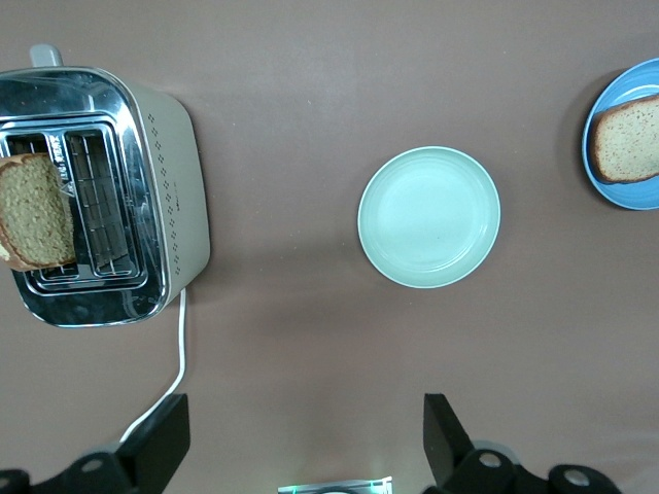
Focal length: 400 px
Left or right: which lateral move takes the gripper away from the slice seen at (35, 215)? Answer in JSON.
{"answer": "right"}
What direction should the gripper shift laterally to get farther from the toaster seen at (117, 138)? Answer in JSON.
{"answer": "right"}
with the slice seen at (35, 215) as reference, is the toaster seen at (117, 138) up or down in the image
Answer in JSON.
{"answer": "up"}
